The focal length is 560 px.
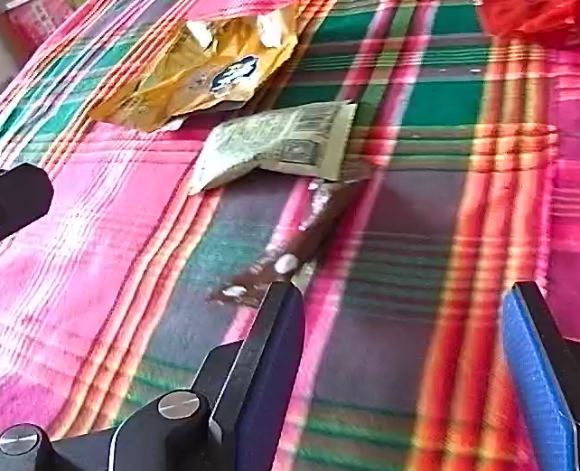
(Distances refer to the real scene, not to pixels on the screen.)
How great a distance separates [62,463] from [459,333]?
12.9 centimetres

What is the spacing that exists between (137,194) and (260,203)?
0.261 ft

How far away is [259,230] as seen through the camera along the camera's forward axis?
23.7 centimetres

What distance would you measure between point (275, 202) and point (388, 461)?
127mm

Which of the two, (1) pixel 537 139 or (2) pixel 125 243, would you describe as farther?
(2) pixel 125 243

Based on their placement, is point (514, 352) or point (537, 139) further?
point (537, 139)

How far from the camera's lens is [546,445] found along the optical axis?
78 mm

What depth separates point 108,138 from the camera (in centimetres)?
34.1

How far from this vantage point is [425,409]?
159mm

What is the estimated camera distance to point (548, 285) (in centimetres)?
16.7

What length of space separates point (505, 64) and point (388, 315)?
14.3cm

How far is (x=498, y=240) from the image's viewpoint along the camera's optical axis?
7.35 inches

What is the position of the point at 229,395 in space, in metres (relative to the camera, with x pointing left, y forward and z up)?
(0.010, 0.089, -0.026)

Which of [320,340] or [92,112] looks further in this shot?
[92,112]

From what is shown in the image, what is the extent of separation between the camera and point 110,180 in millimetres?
308

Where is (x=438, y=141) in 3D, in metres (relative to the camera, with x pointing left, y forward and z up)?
(-0.064, 0.231, 0.040)

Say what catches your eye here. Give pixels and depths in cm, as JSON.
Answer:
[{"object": "brown wrapper", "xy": [304, 244], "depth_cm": 21.6}]

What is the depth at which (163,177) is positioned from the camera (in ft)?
0.947
